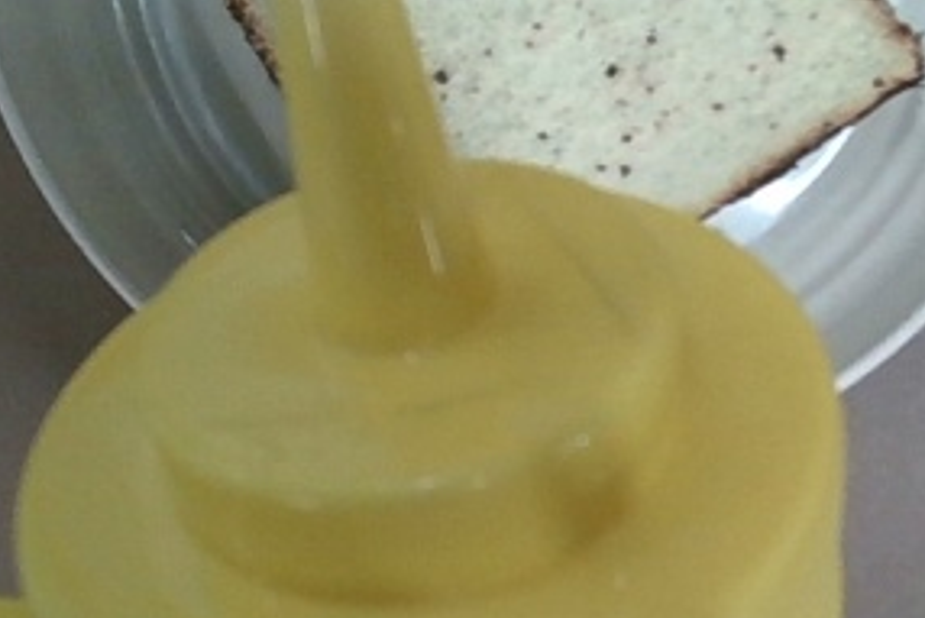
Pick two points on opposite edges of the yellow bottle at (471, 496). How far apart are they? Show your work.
Real span ≈ 5.6 cm
Opposite edges: (24, 496), (839, 496)
Span in the image = 839 − 24 = 815 px
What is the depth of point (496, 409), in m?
0.083
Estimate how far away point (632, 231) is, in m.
0.099
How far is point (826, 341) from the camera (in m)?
0.238
